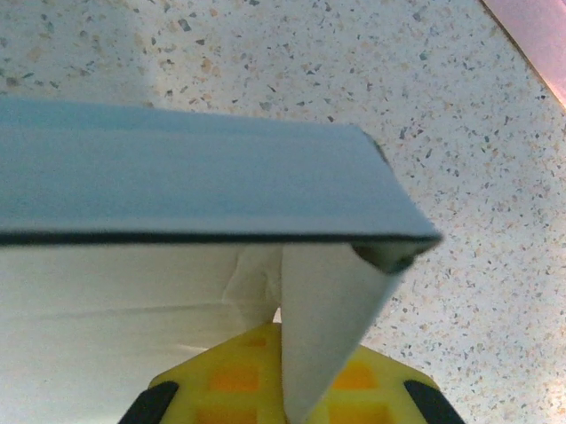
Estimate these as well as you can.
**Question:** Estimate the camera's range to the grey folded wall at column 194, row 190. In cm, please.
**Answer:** 4.5

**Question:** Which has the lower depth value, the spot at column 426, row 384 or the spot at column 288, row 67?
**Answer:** spot at column 426, row 384

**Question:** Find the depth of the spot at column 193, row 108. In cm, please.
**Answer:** 12.7

